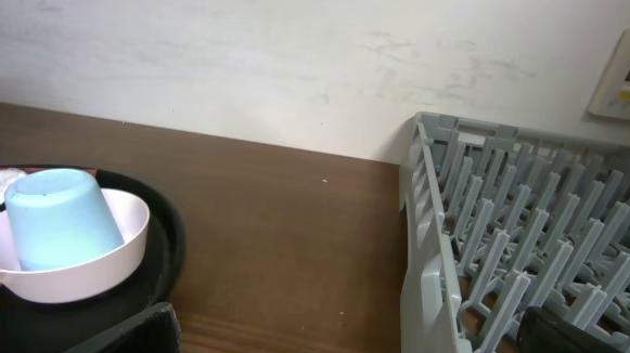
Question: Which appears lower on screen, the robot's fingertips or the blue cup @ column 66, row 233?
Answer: The robot's fingertips.

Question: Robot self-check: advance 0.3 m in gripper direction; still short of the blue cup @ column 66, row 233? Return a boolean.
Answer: False

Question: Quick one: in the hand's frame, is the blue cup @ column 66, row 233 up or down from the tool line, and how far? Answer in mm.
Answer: Down: 63 mm.

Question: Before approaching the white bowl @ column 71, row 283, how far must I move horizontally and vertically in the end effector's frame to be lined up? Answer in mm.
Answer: Left: 206 mm, then down: 99 mm.

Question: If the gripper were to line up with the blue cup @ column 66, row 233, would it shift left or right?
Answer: Left.

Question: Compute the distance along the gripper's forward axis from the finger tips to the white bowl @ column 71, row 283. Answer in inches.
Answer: 5.4 in.

